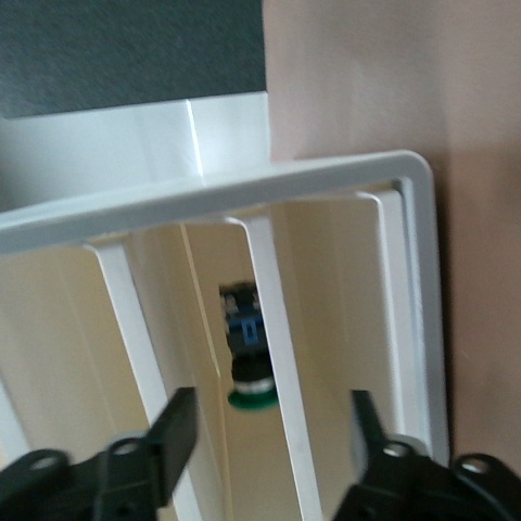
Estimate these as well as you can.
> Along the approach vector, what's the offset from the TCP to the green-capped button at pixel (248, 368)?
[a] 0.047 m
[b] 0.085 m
b
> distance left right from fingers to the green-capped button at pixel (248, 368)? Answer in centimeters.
1.9 cm left.
